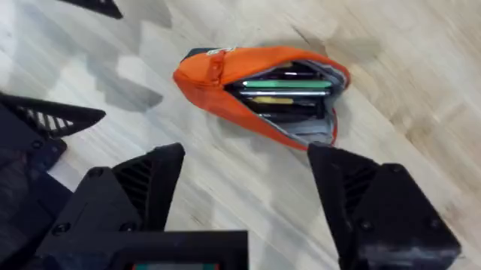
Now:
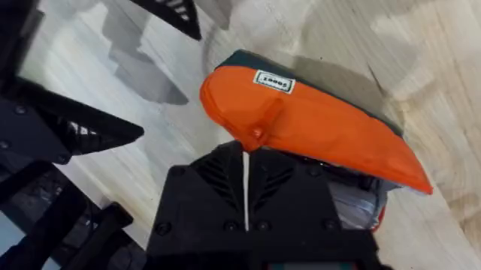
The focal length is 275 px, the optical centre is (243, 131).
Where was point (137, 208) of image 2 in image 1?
hidden
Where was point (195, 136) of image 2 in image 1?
[180, 120]
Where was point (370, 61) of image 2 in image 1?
[293, 22]
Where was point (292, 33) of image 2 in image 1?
[234, 16]
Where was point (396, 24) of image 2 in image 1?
out of view
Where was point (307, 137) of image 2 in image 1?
[256, 65]
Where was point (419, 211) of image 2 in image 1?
[372, 134]
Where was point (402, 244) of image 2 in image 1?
hidden
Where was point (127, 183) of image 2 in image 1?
hidden
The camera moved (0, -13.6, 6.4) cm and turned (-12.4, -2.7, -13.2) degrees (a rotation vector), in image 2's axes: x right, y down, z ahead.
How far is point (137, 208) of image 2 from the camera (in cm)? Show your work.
Same point in image 1: hidden, so can't triangulate
Depth ≈ 43.6 cm
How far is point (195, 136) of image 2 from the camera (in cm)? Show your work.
Same point in image 1: (180, 120)
Lens distortion: small
Without the rotation = (180, 120) rotated by (12.4, 2.7, 13.2) degrees = (203, 47)
Parallax in y = 47 - 136 = -89 px
Pixels from centre = 47 - 131 = -84 px
Depth = (focal length * move down - pixels from centre * move ahead) / parallax = (275 * (-13.6) - (-84) * 6.4) / (-89) = (-3740 - (-537.6)) / (-89) = -3202.4 / (-89) = 36.0 cm
